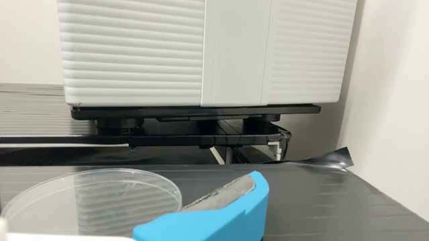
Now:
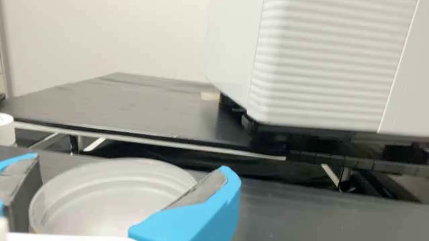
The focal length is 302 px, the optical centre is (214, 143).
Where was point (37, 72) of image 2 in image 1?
out of view
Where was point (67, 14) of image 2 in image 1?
out of view
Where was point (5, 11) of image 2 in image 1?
out of view
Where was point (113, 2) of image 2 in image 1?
out of view
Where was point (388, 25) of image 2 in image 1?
out of view
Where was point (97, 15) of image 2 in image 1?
out of view
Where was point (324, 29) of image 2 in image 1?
out of view
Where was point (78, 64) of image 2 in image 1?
out of view
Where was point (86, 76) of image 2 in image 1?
out of view
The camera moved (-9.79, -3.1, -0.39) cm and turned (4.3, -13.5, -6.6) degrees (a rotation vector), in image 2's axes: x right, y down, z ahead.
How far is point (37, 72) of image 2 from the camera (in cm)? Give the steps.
Match in image 1: out of view, so can't triangulate
Depth ≈ 95.2 cm
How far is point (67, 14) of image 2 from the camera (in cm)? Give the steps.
Match in image 1: out of view, so can't triangulate
Depth ≈ 88.6 cm
